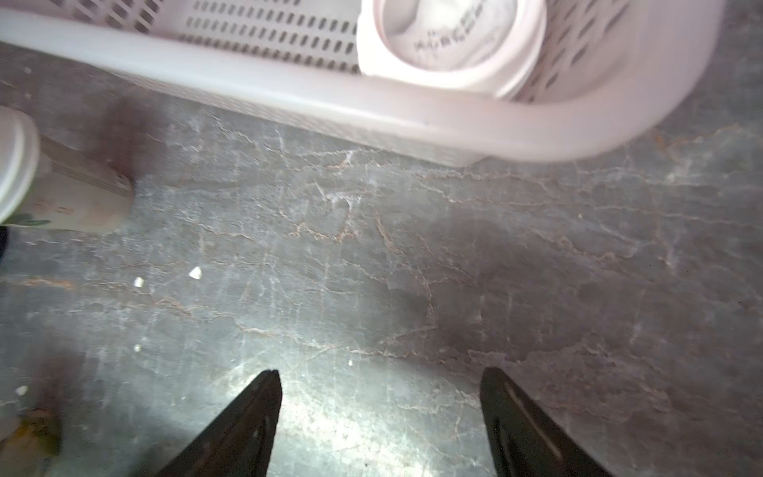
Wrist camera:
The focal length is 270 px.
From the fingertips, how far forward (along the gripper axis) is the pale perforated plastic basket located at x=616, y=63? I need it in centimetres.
1.9 centimetres.
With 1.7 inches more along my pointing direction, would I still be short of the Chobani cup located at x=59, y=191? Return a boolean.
True
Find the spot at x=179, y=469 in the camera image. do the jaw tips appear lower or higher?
Higher.
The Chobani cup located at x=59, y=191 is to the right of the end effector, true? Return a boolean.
False
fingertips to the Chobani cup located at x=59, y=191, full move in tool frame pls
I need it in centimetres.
Left by 20.0 centimetres / up by 3.5 centimetres / forward by 9.7 centimetres.
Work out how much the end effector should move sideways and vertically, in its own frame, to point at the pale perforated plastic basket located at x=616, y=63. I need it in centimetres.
Right by 6.2 centimetres / up by 9.4 centimetres.
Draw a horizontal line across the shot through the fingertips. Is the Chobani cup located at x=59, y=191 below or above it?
Above.
